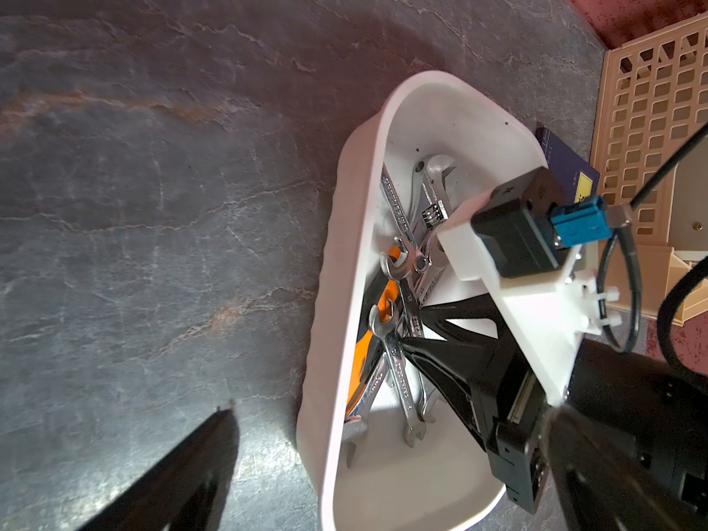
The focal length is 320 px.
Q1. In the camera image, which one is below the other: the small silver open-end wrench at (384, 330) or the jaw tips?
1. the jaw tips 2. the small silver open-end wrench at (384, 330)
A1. 1. the jaw tips

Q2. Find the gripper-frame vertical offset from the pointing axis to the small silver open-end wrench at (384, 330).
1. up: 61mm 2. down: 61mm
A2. 2. down: 61mm

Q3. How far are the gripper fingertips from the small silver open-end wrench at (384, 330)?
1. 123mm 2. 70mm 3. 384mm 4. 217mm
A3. 1. 123mm

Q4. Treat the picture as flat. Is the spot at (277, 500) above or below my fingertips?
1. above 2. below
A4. 2. below

